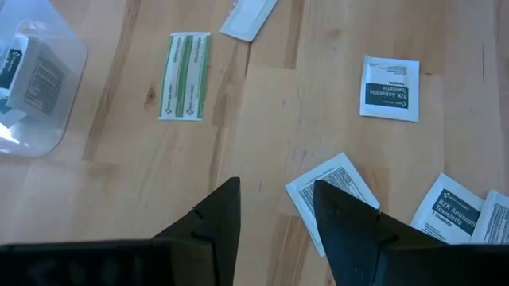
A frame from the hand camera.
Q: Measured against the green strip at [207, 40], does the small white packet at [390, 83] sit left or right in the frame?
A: Right.
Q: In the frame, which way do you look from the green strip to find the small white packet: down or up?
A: Down.
